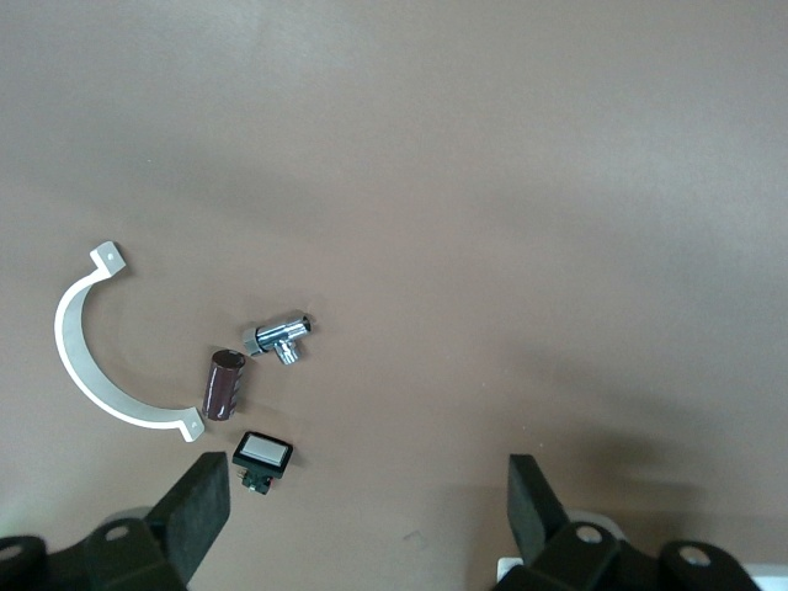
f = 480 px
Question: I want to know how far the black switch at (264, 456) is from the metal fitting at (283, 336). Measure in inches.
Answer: 5.0 inches

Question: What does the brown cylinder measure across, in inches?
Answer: 1.1 inches

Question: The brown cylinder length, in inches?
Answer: 2.6 inches

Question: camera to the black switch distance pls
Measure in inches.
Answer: 17.8 inches

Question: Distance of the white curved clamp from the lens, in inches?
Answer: 17.5 inches

